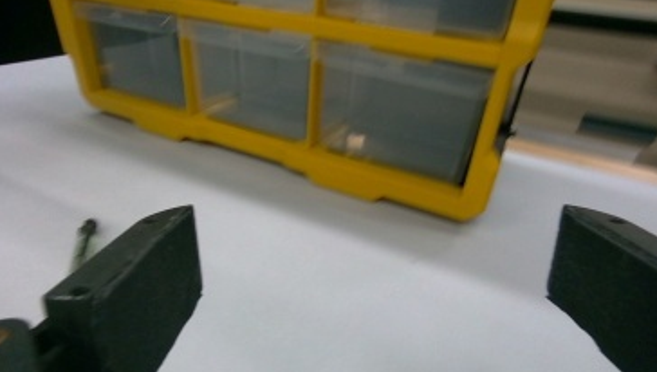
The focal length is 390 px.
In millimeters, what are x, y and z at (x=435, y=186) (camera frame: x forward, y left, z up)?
(269, -74, -1)

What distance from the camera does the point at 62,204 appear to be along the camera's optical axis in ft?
0.864

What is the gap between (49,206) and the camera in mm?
261

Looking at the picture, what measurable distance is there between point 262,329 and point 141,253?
126mm

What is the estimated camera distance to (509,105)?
0.249 meters

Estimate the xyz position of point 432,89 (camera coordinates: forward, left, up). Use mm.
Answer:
(250, -66, 62)

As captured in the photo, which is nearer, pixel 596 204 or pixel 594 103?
pixel 596 204

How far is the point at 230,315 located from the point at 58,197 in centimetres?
16.8

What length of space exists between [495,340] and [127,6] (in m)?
0.361

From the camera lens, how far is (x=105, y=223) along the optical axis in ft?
0.819

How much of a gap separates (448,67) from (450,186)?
80 millimetres

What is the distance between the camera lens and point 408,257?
238 mm

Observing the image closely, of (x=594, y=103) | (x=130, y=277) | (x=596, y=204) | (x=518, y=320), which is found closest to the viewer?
(x=130, y=277)

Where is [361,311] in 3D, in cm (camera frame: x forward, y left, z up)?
(19.9, -1.7, -6.4)

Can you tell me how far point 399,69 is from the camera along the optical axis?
0.243 meters

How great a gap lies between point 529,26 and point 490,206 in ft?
0.449

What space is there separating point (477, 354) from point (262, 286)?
0.369ft

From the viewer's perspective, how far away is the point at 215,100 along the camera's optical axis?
13.33 inches

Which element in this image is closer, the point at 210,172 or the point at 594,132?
the point at 210,172

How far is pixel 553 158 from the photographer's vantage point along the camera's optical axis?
1.283ft

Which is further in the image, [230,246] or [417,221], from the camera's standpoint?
[417,221]

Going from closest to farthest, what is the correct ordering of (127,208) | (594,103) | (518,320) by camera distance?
(518,320)
(127,208)
(594,103)

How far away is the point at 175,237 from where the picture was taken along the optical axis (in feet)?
0.278
